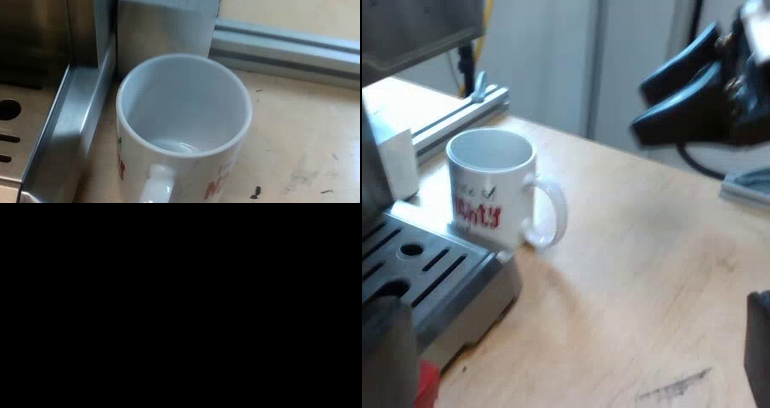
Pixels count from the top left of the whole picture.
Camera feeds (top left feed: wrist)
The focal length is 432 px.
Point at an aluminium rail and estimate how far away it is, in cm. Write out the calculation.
Location: (289, 48)
Opposite edges: (284, 76), (291, 31)
Apparent span = √((291 − 284)² + (76 − 31)²) = 46 px
True span ≈ 4.0 cm
Depth = focal length × true span ÷ apparent span = 432 × 4.0 ÷ 46 = 37.6 cm
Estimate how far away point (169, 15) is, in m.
0.335
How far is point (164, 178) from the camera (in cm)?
24.9
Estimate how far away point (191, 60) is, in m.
0.282
